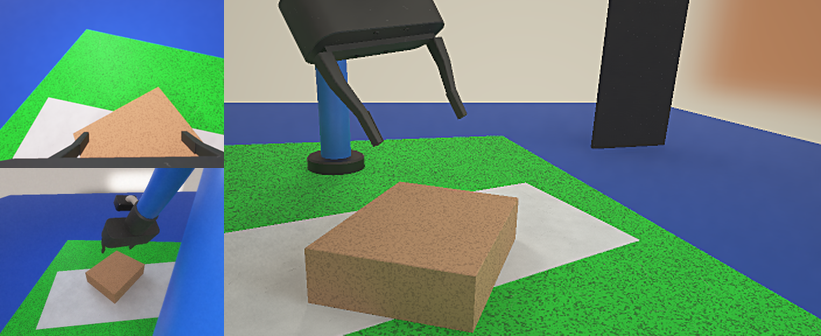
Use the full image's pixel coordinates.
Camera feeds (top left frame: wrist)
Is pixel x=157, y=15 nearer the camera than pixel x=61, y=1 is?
Yes
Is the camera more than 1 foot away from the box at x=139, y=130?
No
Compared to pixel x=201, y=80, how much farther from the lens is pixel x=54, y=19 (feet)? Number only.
4.9
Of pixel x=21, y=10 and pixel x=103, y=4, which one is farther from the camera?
pixel x=21, y=10
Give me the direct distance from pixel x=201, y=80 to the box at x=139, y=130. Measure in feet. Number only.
0.7
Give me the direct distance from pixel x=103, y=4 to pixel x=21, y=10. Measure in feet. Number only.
3.9
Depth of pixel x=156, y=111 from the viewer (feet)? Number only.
0.8
